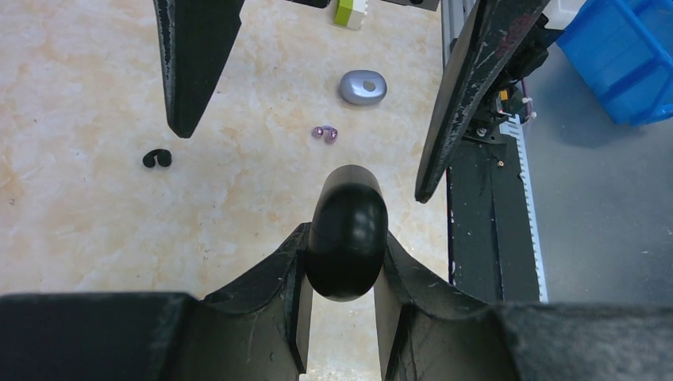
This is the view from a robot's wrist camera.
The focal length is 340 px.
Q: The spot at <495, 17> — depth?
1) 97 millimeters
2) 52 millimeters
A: 1
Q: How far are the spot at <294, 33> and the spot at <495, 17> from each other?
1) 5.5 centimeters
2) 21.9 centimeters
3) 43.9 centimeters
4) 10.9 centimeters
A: 3
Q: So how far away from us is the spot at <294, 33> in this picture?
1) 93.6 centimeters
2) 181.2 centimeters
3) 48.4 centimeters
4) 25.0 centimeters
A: 3
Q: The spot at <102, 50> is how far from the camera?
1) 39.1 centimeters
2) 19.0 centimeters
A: 1
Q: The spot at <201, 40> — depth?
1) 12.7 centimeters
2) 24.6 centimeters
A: 1
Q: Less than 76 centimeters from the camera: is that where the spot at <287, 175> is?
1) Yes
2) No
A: 1
